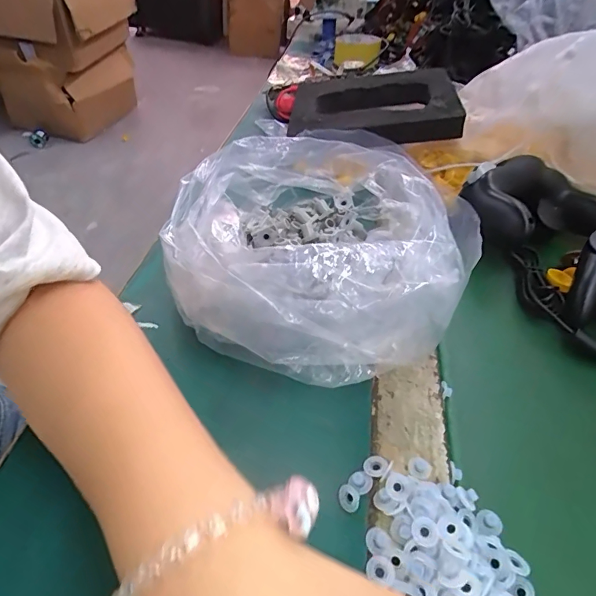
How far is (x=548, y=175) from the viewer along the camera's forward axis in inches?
17.74

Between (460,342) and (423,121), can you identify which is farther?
(423,121)

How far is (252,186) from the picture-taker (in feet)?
1.227

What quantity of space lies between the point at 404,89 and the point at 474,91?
77 mm

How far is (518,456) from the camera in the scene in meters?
0.325

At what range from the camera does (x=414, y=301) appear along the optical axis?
0.249 meters

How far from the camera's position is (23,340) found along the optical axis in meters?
0.225

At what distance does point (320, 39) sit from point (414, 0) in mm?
202

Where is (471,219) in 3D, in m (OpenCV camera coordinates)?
(0.125, -0.057, 0.314)

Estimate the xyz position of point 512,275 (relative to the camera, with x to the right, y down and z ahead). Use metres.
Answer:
(0.193, -0.020, 0.393)

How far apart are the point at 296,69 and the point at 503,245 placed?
0.593m

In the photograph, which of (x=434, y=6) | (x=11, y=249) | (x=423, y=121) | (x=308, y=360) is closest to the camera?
(x=11, y=249)

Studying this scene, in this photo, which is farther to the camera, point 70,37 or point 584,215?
point 70,37

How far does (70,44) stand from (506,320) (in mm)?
2180

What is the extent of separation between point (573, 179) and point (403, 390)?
32.3cm

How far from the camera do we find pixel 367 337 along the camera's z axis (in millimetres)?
254

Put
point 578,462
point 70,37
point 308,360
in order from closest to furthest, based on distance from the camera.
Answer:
point 308,360, point 578,462, point 70,37

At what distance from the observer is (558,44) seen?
0.406 metres

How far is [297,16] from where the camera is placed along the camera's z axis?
972 mm

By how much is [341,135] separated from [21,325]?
11.55 inches

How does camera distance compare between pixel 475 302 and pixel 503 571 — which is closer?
pixel 503 571

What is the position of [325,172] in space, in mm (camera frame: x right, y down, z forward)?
(26, -117, 405)

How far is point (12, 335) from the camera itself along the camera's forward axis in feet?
0.744
